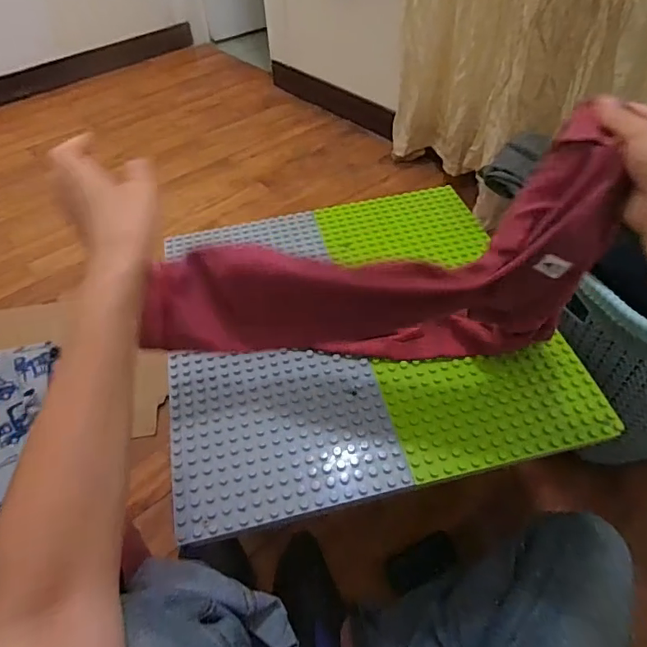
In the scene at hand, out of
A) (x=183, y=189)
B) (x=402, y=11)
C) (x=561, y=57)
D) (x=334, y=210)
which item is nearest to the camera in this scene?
(x=334, y=210)

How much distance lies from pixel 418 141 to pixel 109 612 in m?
1.38

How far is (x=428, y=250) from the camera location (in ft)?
2.52

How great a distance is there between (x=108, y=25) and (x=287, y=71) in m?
0.88

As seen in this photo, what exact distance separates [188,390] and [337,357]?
0.634ft

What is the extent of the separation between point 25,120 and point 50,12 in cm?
57.2

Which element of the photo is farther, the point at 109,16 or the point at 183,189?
the point at 109,16

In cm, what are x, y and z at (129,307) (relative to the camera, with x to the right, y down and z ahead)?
(-14.0, -1.2, 35.4)

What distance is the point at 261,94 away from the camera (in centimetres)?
179.0

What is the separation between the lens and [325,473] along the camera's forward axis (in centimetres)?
53.7

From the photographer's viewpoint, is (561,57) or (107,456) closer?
(107,456)

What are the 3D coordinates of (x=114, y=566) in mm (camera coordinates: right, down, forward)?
(-135, 158, 318)

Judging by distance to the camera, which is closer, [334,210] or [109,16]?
[334,210]

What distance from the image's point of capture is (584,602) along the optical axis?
614 mm

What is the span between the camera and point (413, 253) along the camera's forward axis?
2.482ft

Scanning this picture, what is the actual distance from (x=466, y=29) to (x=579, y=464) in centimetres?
96.0

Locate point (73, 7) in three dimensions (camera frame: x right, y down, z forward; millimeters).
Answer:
(-1024, -1293, 2018)

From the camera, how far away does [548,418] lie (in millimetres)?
568

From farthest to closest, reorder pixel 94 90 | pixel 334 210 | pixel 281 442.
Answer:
pixel 94 90 → pixel 334 210 → pixel 281 442

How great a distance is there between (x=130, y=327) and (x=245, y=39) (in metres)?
2.24

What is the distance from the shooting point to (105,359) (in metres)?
0.33

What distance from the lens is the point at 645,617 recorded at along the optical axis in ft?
2.36

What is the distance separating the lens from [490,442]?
1.810ft
